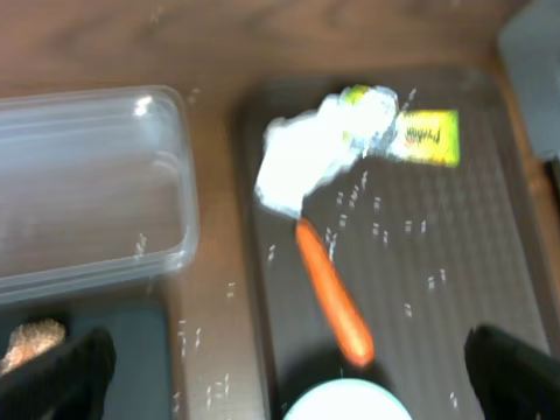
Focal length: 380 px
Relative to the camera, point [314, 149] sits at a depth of 37.1 cm.
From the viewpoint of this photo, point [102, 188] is 36.5 cm away.
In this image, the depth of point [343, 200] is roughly 37.9 cm.
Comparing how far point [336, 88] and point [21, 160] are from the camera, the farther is point [336, 88].
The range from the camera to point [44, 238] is 35.3 cm.
